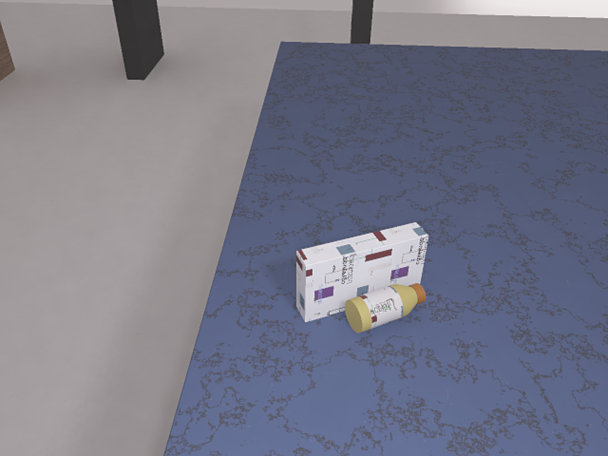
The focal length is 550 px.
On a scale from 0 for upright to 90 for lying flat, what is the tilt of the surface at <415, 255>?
approximately 0°
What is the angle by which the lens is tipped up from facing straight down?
approximately 54°
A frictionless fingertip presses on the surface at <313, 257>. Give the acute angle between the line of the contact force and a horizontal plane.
approximately 89°
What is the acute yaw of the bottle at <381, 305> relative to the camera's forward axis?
approximately 64°
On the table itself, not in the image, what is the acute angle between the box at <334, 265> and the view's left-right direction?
approximately 22°
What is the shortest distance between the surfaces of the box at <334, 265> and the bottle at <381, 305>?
approximately 0.5 centimeters
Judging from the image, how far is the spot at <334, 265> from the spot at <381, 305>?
approximately 8.5 centimeters
